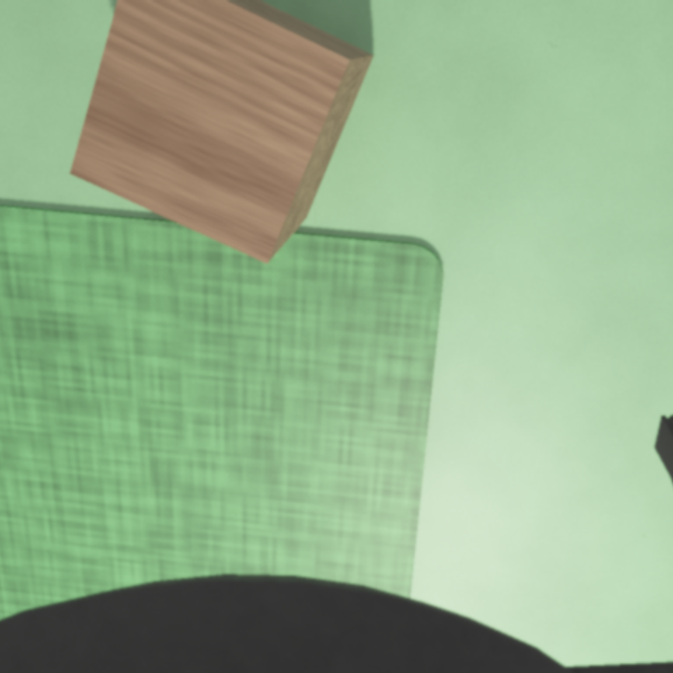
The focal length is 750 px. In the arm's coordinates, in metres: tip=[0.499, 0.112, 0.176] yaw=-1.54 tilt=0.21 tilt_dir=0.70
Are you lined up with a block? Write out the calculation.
Block: at (219, 115)
Spot straight below the gripper: (387, 216)
Offset right in the picture ≈ -0.037 m
Offset up in the picture ≈ 0.037 m
Picture right, in the arm's axes = (cos(yaw), sin(yaw)) = (cos(-1.54), sin(-1.54)) = (0.031, -1.000)
Picture up, in the arm's axes = (-sin(yaw), cos(yaw)) = (1.000, 0.031)
Move = offset right × picture right + offset up × picture up = -0.037 × (0.031, -1.000) + 0.037 × (1.000, 0.031) = (0.036, 0.038) m
New position = tip + move = (0.499, 0.112) + (0.036, 0.038) = (0.535, 0.150) m
Length of the move = √(0.036² + 0.038²) = 0.052 m
Lined up (within 0.02 m)? 0.052 ≥ 0.02, so no
